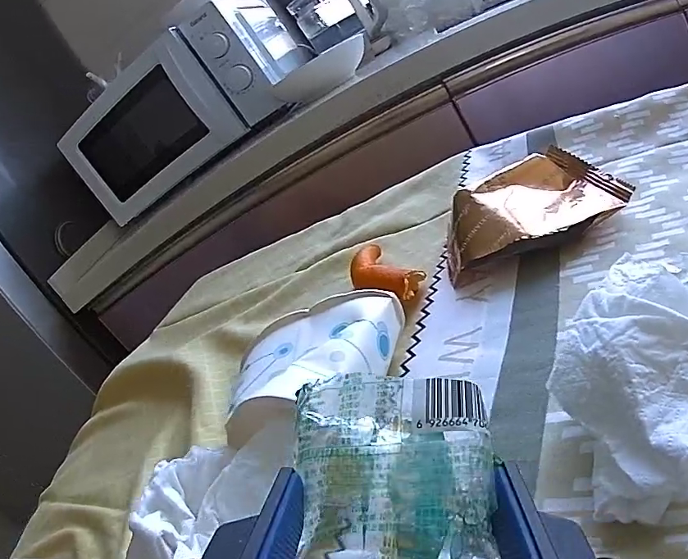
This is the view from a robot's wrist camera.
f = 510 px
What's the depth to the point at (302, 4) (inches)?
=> roughly 40.6 inches
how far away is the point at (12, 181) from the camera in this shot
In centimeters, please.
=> roughly 86.3 centimeters
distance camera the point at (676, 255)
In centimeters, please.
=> roughly 18.2 centimeters
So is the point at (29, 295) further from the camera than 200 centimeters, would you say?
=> no
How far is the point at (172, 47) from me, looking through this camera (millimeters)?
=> roughly 782 millimeters
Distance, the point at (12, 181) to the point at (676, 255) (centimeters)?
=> roughly 108.8 centimeters
